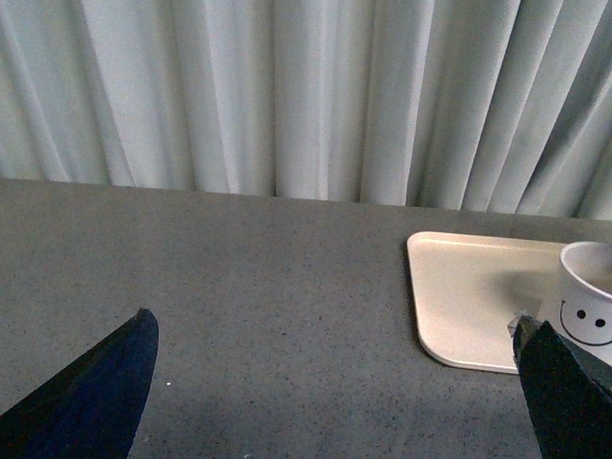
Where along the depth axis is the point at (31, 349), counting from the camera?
about 0.400m
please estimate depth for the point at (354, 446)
about 0.331m
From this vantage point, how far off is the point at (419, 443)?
about 0.335m
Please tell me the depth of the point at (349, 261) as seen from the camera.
about 0.550m
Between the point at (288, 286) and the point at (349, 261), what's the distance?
about 0.093m
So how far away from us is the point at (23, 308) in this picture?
about 0.449m
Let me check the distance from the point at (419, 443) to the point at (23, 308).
about 0.409m
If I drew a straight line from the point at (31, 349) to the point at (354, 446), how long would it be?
about 0.307m
